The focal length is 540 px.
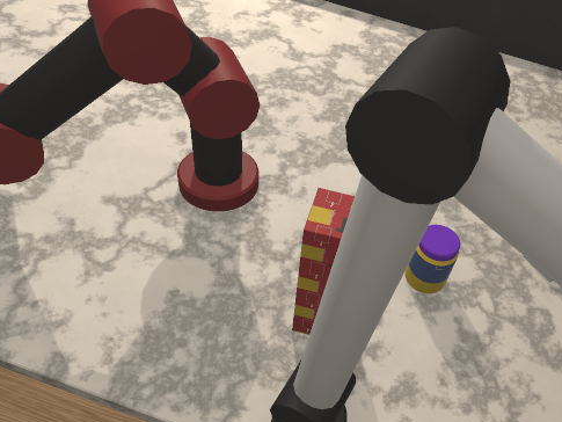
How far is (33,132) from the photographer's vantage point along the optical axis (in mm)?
800

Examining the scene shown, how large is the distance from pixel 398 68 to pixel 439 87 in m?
0.03

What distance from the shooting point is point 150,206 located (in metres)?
0.91

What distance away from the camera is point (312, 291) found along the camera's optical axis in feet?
2.24

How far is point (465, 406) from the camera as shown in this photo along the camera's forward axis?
2.273 feet

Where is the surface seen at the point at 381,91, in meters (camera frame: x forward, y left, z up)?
(0.256, -0.049, 0.058)

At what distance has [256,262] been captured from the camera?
844mm

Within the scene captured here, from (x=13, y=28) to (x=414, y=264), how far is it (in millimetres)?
995

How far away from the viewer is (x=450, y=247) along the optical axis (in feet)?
2.46

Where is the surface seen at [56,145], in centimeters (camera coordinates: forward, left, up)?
(100.0, 38.2, 11.2)

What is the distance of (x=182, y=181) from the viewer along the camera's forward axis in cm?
90.6

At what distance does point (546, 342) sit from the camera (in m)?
0.76

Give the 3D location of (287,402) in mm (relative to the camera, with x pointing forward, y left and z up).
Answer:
(572, -8, -203)

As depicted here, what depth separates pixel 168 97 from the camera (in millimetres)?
1109
